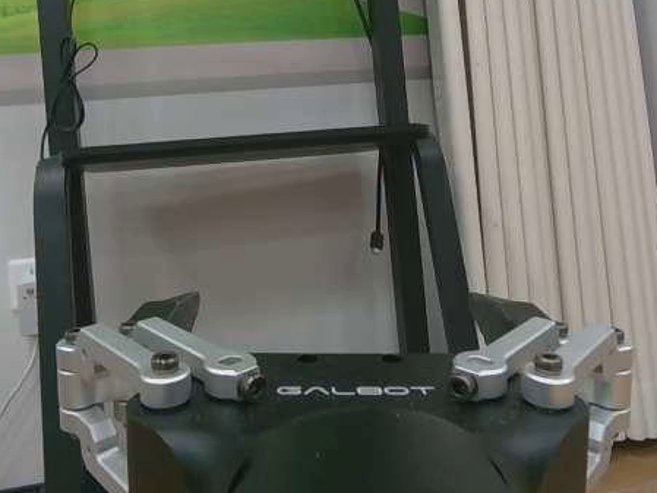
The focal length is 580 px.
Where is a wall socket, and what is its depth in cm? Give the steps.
Position in the image: (24, 285)
Edges: (21, 259), (23, 335)
Span in the image = √((23 - 21)² + (335 - 259)²) = 76 px
Real span ≈ 12.3 cm
Depth = focal length · real span / span in the image = 580 · 12.3 / 76 = 93.9 cm
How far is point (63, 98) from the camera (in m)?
0.824
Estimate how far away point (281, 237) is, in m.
1.016
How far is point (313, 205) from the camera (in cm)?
102.7
